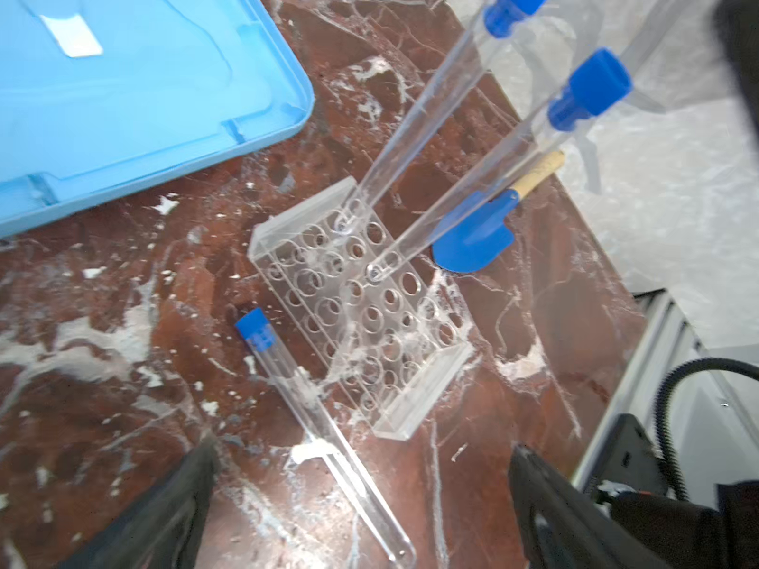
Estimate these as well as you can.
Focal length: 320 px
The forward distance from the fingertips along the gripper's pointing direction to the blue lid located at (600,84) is 4.8 centimeters.
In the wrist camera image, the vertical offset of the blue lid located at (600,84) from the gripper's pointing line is 9.5 centimeters up.
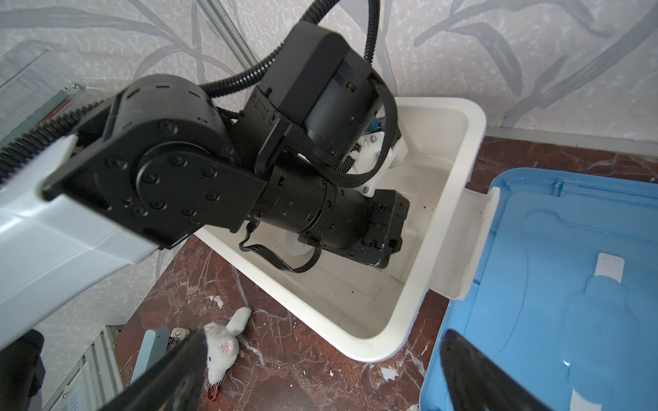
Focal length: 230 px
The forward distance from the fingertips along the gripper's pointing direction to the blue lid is 9.8 centimeters.
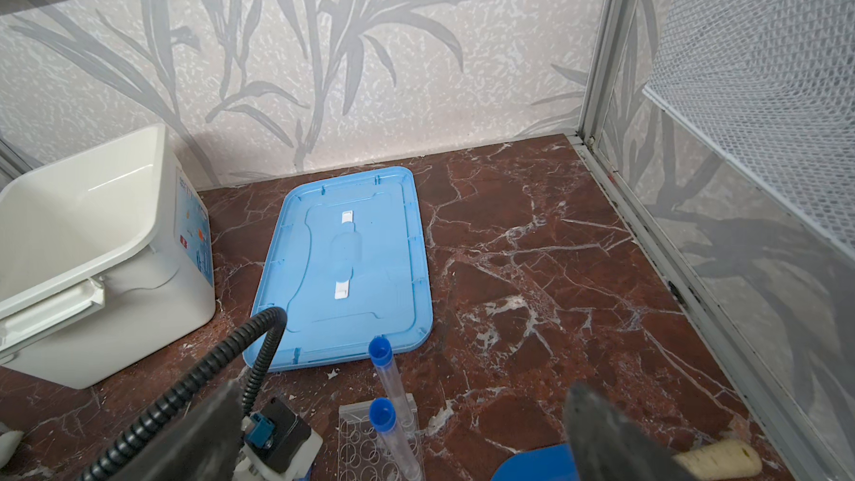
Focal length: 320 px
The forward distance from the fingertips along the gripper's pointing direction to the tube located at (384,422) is 5.9 centimeters.
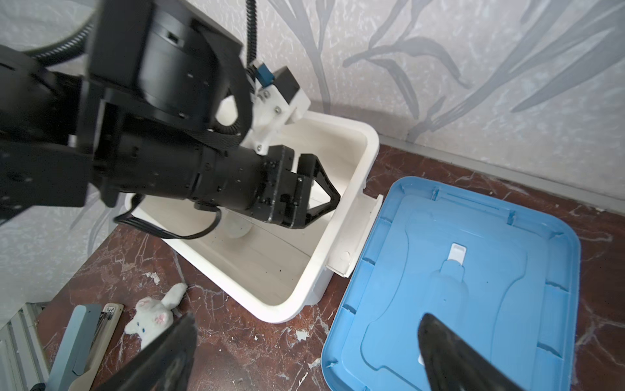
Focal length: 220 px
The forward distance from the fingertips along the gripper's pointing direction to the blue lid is 13.9 centimeters.
